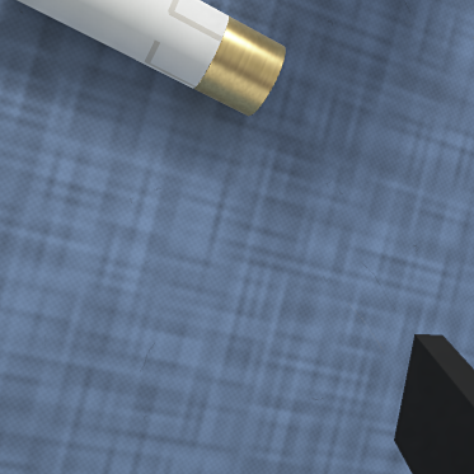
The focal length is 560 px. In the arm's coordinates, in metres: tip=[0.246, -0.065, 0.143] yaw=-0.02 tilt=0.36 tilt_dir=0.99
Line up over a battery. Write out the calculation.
Battery: at (142, 15)
Where the gripper would land: (118, 311)
Offset right in the image: about 0.001 m
Offset up in the image: about 0.075 m
Image right, in the arm's axes = (cos(yaw), sin(yaw)) = (cos(-0.02), sin(-0.02)) = (1.000, -0.020)
Image up, in the arm's axes = (-sin(yaw), cos(yaw)) = (0.020, 1.000)
Move = offset right * image right + offset up * image up = 0.001 * (1.000, -0.020) + 0.075 * (0.020, 1.000) = (0.003, 0.075) m
Target = tip + move = (0.246, -0.065) + (0.003, 0.075) = (0.249, 0.010) m
Length of the move = sqrt(0.003^2 + 0.075^2) = 0.075 m
Lined up before moving (within 0.02 m)? 0.075 >= 0.02, so no
